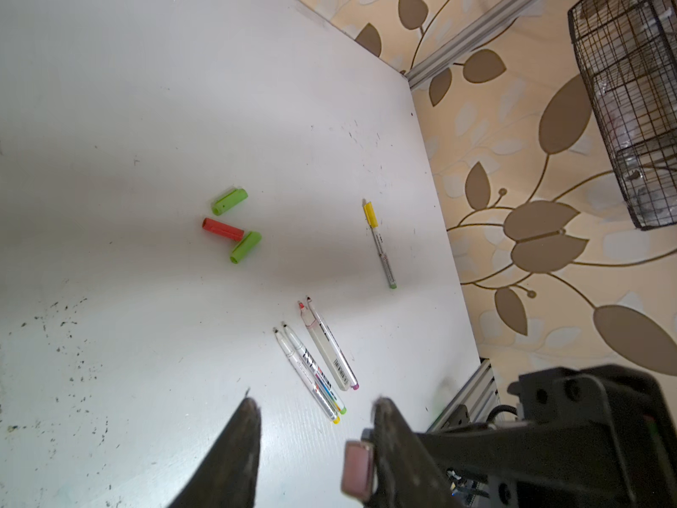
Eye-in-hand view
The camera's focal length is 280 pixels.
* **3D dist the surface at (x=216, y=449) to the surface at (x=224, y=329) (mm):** 206
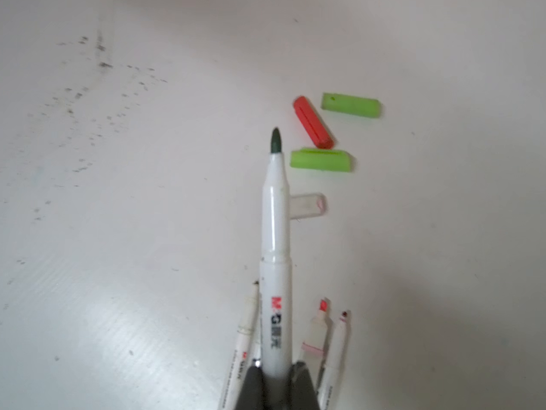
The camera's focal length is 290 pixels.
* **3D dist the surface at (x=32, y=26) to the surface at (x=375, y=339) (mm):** 360
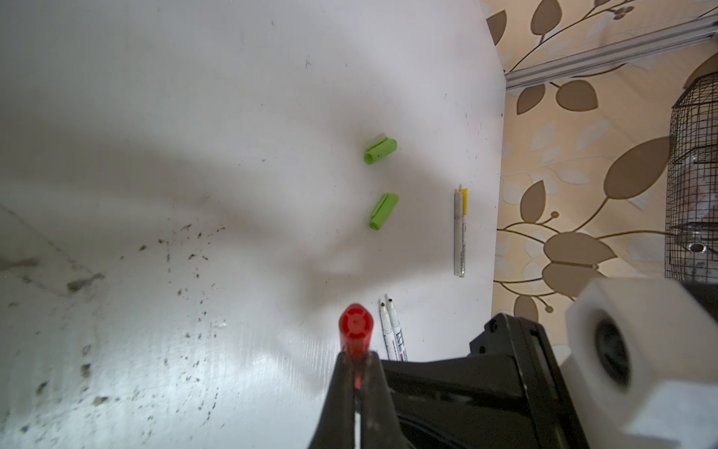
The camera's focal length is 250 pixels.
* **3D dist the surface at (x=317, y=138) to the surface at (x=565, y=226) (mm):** 711
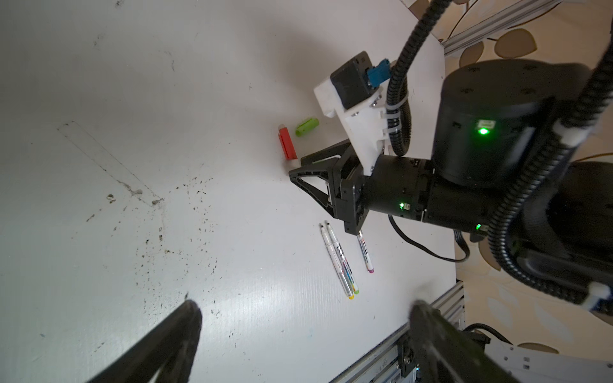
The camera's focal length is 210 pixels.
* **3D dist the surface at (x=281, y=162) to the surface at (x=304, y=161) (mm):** 31
